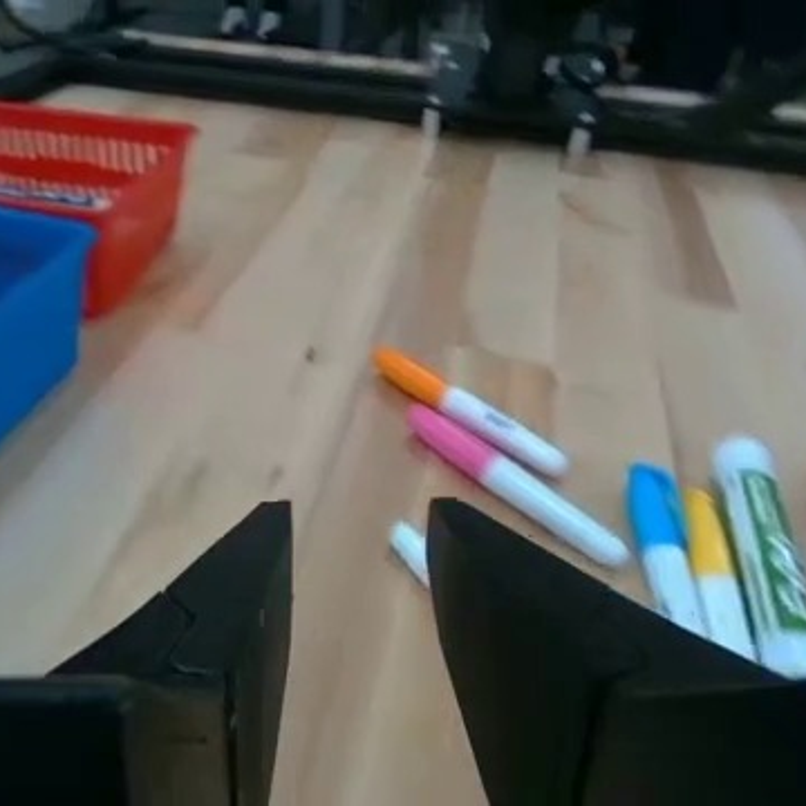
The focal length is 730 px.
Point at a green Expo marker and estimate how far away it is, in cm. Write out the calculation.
Pixel: (795, 652)
Edge pixels: (739, 568), (795, 551)
Span in pixels = sqrt((795 - 739)^2 + (568 - 551)^2) = 59 px
True span: about 1.6 cm
Distance from the camera = focal length * true span / span in pixels = 730 * 1.6 / 59 = 19.8 cm
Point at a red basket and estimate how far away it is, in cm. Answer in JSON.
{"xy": [83, 166], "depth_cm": 38.7}
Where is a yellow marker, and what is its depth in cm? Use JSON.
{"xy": [710, 560], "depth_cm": 21.5}
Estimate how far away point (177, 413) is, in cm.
27.8
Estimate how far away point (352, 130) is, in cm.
54.0
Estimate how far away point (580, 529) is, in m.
0.23
